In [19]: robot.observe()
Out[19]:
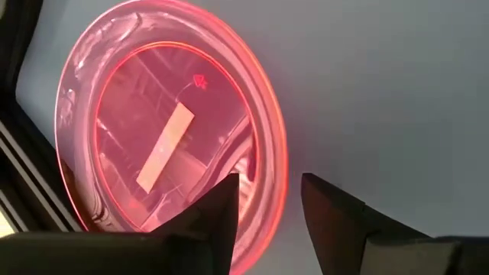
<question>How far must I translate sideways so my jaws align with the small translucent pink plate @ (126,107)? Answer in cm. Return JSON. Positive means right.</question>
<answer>{"right_cm": -8.4}</answer>
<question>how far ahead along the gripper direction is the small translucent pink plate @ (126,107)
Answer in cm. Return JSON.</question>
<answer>{"result_cm": 5.2}</answer>
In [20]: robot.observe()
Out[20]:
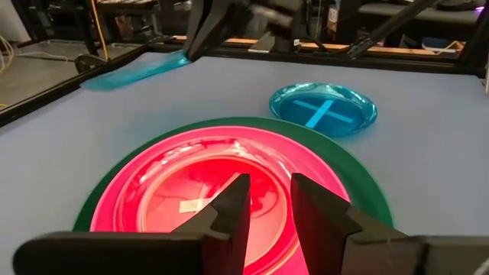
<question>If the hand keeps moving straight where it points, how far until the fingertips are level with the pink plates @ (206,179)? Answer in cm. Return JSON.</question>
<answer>{"result_cm": 11.2}</answer>
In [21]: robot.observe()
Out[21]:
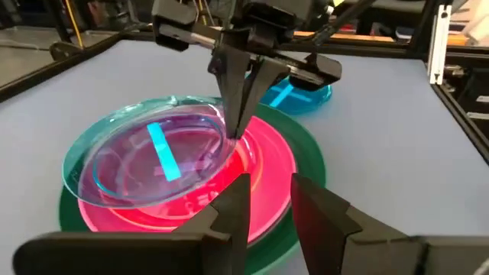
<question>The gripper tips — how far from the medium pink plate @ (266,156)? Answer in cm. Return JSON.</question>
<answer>{"result_cm": 13.1}</answer>
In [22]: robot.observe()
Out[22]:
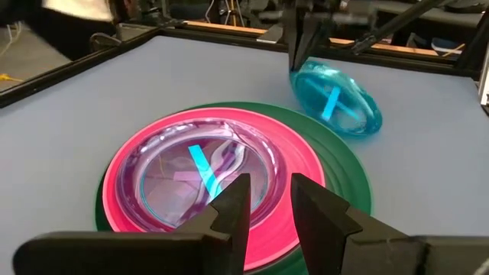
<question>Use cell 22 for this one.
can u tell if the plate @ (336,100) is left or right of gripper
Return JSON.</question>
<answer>{"result": "right"}</answer>
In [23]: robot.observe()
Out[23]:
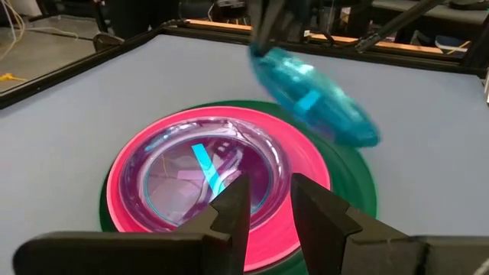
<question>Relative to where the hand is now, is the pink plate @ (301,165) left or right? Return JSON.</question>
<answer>{"result": "right"}</answer>
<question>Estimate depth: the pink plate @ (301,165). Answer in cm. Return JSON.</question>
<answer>{"result_cm": 23.6}</answer>
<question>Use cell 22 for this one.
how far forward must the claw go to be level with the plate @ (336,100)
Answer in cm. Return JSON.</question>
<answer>{"result_cm": 23.6}</answer>
